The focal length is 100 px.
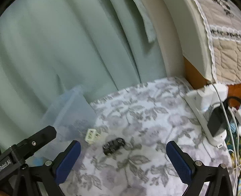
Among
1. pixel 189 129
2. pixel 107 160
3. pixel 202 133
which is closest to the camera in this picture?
pixel 202 133

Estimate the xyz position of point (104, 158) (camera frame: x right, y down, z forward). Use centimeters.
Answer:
(-4.9, 17.6, 26.3)

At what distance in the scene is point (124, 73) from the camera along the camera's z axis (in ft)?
1.391

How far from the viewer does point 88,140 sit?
1.047 ft

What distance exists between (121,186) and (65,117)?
243 mm

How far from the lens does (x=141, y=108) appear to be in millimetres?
358

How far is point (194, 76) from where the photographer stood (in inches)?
10.85

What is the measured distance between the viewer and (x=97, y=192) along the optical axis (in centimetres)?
17.8

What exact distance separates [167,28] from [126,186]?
1.621 feet

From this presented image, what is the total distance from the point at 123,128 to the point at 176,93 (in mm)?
226

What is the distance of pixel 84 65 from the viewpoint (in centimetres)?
40.9

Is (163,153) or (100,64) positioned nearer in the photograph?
(163,153)

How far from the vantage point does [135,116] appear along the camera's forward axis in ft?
1.119

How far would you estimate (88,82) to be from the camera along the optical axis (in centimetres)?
46.2

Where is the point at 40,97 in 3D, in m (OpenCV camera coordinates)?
(-0.435, -0.016, 0.434)

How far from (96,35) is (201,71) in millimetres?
350

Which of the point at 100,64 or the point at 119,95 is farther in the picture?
the point at 119,95

